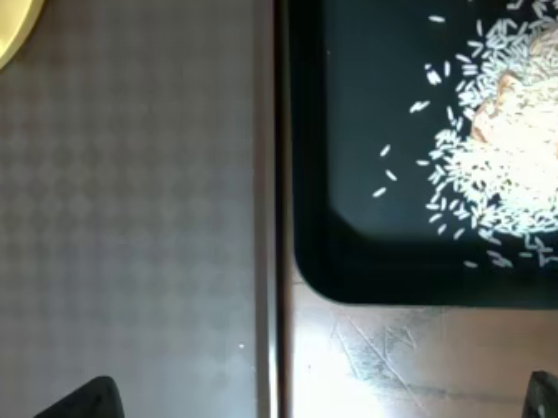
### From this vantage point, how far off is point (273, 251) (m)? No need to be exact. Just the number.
0.28

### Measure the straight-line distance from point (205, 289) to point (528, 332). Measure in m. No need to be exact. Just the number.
0.17

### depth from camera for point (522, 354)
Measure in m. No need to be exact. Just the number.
0.26

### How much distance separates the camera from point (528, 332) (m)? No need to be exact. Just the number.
0.26

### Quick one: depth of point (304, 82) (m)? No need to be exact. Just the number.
0.26

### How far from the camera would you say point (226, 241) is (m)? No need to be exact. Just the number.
0.29

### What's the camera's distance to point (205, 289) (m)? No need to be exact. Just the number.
0.29

